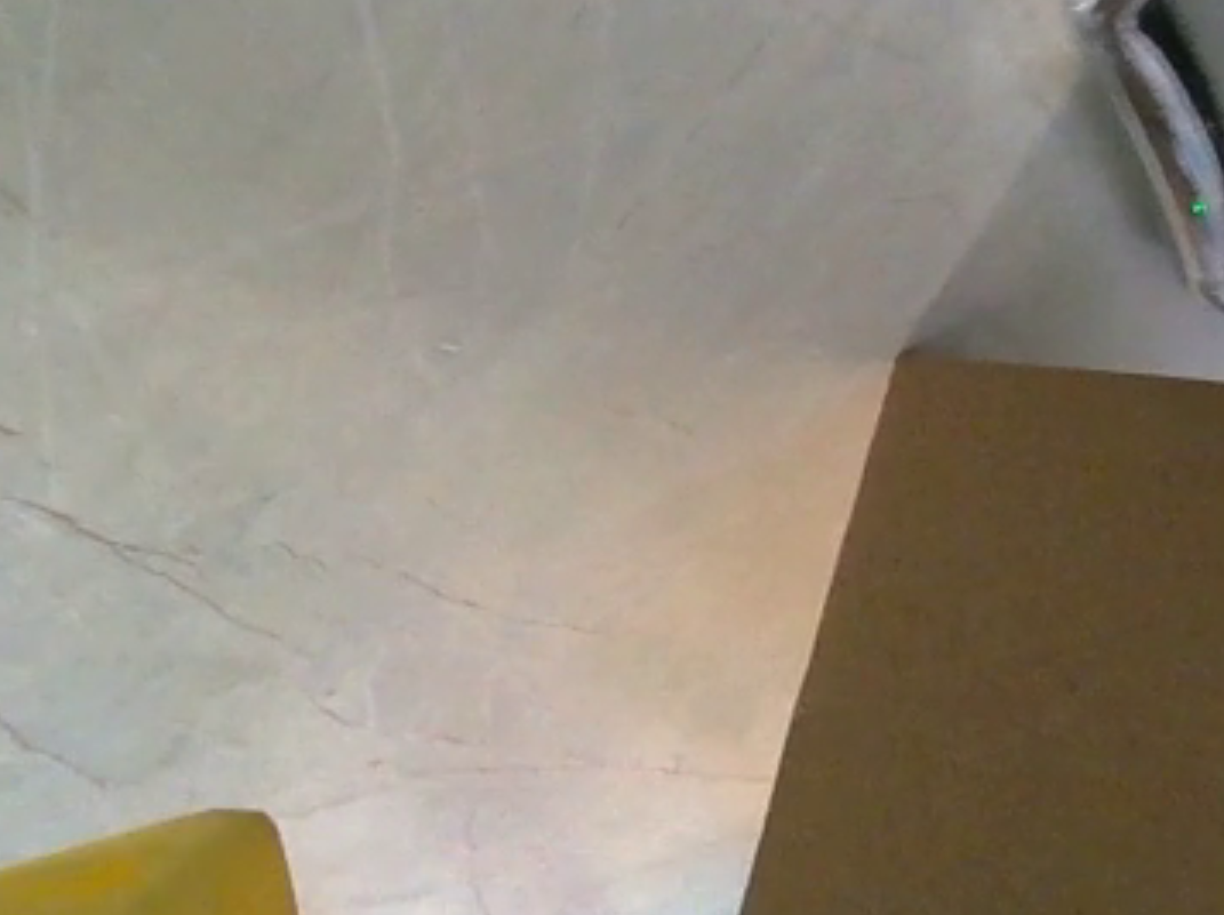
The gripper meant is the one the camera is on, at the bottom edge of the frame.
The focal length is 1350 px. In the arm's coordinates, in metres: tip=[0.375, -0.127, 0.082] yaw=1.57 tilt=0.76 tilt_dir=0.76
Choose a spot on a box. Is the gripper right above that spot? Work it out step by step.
Box: at (1057, 745)
Going straight down, the gripper lands at: (442, 293)
Gap right in the picture ≈ 0.032 m
Gap up in the picture ≈ -0.039 m
Picture right, in the arm's axes = (cos(yaw), sin(yaw)) = (cos(1.57), sin(1.57)) = (0.001, 1.000)
Picture up, in the arm's axes = (-sin(yaw), cos(yaw)) = (-1.000, 0.001)
Move = gap right × picture right + gap up × picture up = 0.032 × (0.001, 1.000) + (-0.039) × (-1.000, 0.001) = (0.039, 0.032) m
New position = tip + move = (0.375, -0.127) + (0.039, 0.032) = (0.414, -0.095) m
Length of the move = √(0.039² + 0.032²) = 0.050 m
Lined up (within 0.02 m)? 0.050 ≥ 0.02, so no
